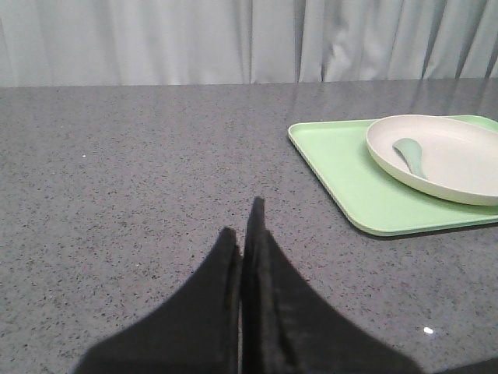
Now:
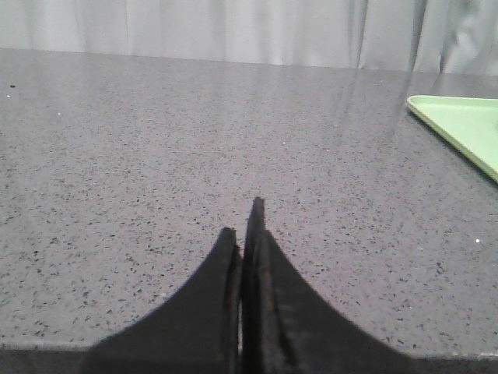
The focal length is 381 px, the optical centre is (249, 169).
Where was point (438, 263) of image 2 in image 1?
hidden
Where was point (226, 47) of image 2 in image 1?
[120, 71]
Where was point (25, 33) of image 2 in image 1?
out of view
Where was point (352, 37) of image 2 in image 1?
[241, 55]
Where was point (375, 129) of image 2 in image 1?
[259, 167]
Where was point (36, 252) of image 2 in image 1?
out of view
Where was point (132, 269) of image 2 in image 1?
out of view
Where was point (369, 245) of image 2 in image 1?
hidden
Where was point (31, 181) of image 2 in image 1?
out of view
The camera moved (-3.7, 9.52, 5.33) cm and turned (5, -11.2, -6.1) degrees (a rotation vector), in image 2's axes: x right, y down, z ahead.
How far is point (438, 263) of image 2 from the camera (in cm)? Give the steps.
In image 1: hidden, so can't triangulate
Depth by eye ≈ 23.7 cm
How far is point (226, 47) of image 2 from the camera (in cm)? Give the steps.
In image 1: (120, 71)
Lens distortion: small
Without the rotation = (120, 71) rotated by (-5, 11.2, 6.1) degrees = (209, 101)
Shift in y = 101 − 47 = 54 px
Pixels from centre = 101 − 169 = -68 px
Depth = (focal length × move down − pixels from centre × move ahead) ÷ shift = (381 × 9.52 − (-68) × 5.33) ÷ 54 = (3627.12 − (-362.44)) ÷ 54 = 3989.56 ÷ 54 = 73.9 cm
